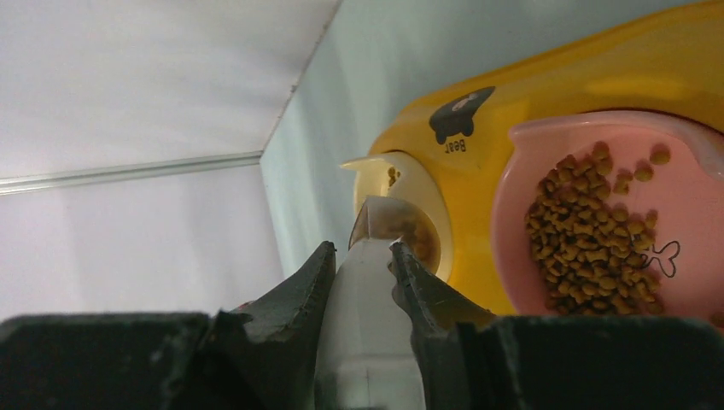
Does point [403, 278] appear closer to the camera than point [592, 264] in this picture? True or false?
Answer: true
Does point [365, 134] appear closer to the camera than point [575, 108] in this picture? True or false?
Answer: false
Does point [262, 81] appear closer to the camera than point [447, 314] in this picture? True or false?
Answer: false
